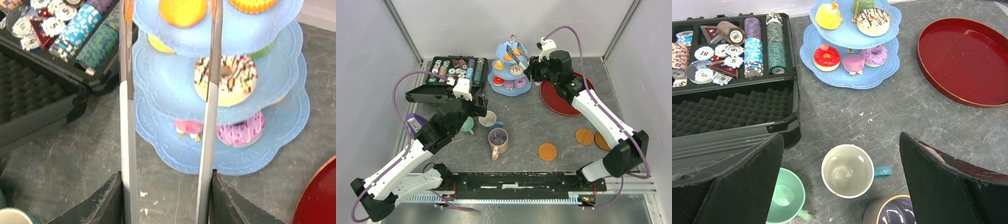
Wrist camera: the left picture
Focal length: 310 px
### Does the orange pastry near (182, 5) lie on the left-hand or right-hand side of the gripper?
Pretty sure it's right.

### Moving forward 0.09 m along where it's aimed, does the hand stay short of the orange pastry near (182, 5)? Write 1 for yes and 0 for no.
1

